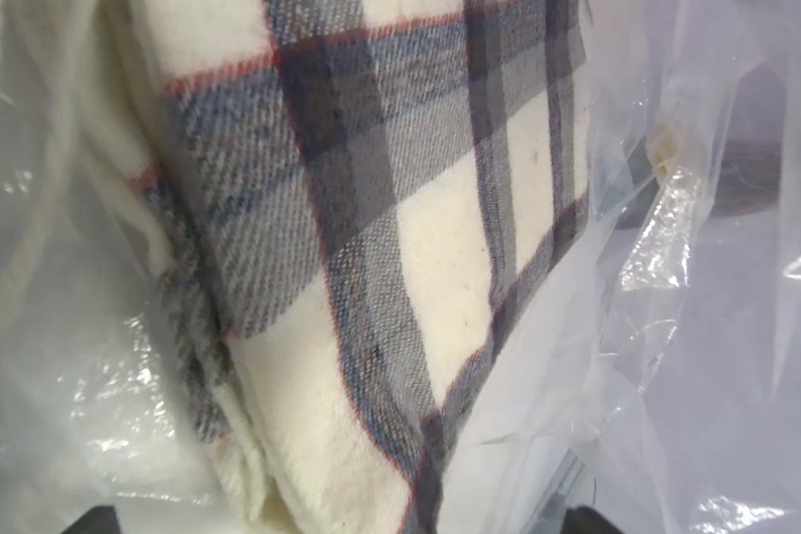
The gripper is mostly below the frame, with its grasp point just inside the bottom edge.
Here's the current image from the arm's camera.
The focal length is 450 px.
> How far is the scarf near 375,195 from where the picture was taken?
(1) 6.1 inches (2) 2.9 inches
(1)
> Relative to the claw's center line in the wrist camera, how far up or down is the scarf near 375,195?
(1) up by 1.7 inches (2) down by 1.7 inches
(1)
